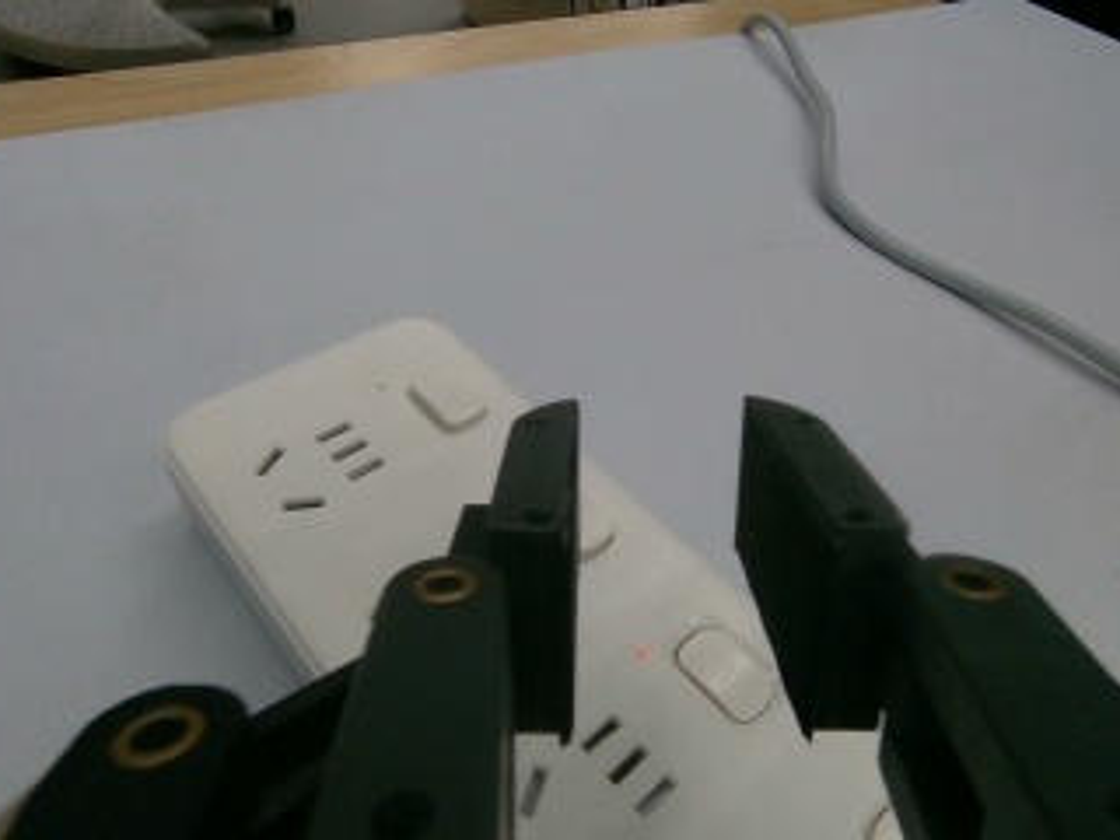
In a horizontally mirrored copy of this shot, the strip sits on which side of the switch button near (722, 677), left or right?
right

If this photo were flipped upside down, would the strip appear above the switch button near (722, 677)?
no

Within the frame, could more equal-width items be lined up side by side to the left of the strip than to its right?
no

